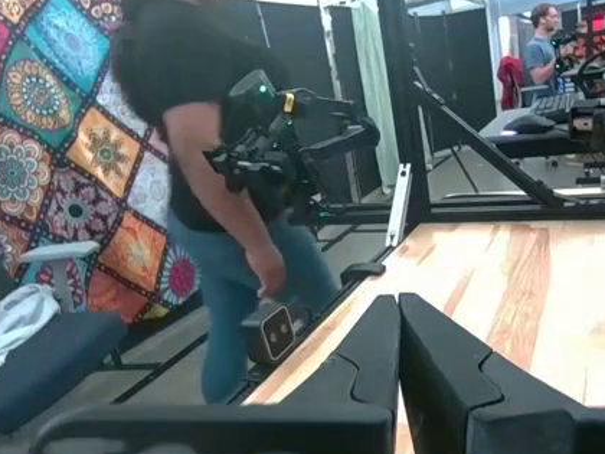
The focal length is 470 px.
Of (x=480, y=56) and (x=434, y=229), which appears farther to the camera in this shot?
(x=480, y=56)

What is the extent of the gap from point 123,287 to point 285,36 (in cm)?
211.1

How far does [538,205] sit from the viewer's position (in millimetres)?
712

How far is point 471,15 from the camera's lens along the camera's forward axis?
3.934 metres

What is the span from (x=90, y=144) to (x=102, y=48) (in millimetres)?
447

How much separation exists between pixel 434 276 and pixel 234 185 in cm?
39.9

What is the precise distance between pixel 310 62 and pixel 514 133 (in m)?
2.725

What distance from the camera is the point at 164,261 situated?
8.006 ft

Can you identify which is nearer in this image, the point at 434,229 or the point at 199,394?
the point at 434,229

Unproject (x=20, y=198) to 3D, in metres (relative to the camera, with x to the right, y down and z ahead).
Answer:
(-1.057, -0.109, 1.883)

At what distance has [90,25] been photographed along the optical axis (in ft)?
6.983

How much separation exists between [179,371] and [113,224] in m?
0.724

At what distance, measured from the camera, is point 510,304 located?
1.575ft

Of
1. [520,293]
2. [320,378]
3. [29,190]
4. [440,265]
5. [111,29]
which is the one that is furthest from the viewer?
[111,29]

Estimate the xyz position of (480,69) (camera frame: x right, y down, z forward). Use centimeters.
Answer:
(158.9, -140.1, 401.2)

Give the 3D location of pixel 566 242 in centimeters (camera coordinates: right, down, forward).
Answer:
(36.0, 2.2, 60.0)

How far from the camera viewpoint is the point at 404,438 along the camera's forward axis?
335mm

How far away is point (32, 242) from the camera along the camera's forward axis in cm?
191.4

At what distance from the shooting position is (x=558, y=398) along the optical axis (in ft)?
0.188

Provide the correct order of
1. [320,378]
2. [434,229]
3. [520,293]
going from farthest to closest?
1. [434,229]
2. [520,293]
3. [320,378]

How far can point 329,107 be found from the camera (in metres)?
0.994

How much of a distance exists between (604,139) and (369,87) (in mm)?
3711

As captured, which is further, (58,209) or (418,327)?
(58,209)
